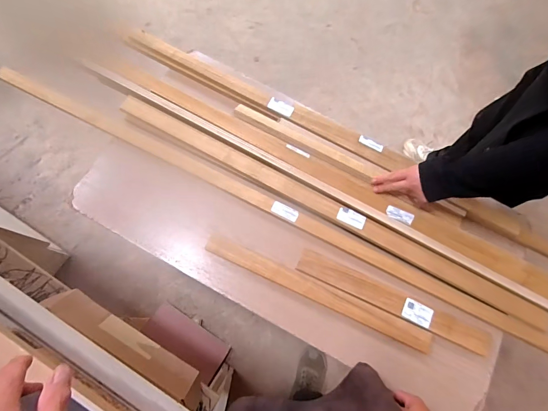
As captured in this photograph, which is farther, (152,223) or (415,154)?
(415,154)

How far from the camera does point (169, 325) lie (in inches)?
43.73

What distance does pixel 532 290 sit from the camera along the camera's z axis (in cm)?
65.5

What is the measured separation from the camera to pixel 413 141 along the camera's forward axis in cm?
131.9

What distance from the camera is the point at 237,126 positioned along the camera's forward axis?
0.73m

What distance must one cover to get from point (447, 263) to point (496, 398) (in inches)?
30.94

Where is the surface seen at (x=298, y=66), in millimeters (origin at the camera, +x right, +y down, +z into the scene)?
(108, -625, 1441)

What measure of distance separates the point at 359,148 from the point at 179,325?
85.3cm

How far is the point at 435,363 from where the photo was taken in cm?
63.9

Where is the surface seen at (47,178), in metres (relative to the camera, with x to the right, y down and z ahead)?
(-0.872, -0.103, 1.244)

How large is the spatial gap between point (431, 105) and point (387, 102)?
20.0 cm

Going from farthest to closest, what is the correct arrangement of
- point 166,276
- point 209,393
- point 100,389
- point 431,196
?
point 166,276, point 209,393, point 431,196, point 100,389

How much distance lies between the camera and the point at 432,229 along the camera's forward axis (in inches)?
27.76

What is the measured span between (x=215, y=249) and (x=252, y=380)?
2.248 feet

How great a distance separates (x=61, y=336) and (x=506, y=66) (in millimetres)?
1746

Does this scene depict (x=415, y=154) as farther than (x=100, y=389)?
Yes

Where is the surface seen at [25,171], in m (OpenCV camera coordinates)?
(-0.963, -0.132, 1.251)

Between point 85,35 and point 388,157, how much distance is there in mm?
1388

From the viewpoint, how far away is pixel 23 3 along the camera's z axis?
134.9 cm

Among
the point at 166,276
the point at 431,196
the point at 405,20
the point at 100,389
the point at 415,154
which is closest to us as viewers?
the point at 100,389

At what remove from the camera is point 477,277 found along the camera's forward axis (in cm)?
66.2

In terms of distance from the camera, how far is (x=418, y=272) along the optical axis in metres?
0.67

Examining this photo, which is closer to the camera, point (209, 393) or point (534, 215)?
point (209, 393)
